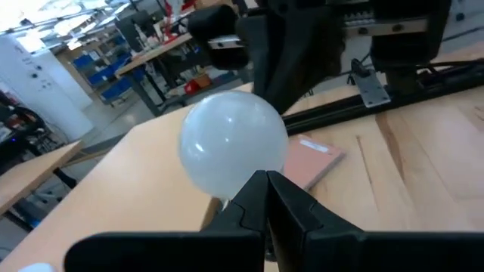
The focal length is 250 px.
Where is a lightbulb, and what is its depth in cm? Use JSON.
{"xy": [232, 143], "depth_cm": 12.0}
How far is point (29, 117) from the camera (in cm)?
189.4
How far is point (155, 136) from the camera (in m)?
1.03
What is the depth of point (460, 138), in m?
0.39
